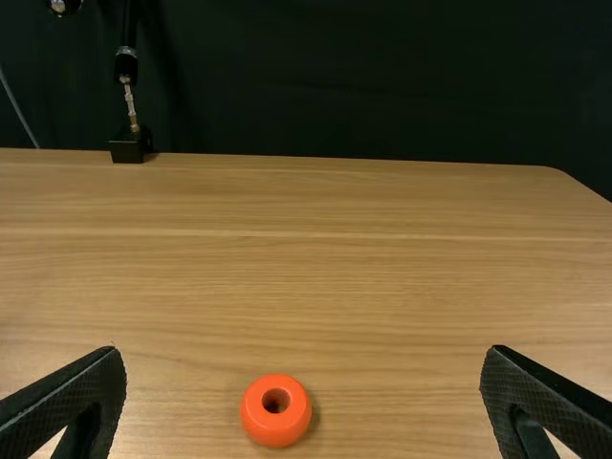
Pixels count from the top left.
depth of the point at (63,146) ... 68.4 cm.
depth of the point at (78,70) ... 61.4 cm.
the point at (162,121) z-depth ... 67.3 cm.
the point at (326,252) range from camera ... 39.0 cm.
depth order the point at (564,98) vs the point at (341,406) - farther ... The point at (564,98).
depth at the point at (27,134) ... 67.1 cm.
3D dist the point at (63,146) to the point at (341,406) ... 69.7 cm.
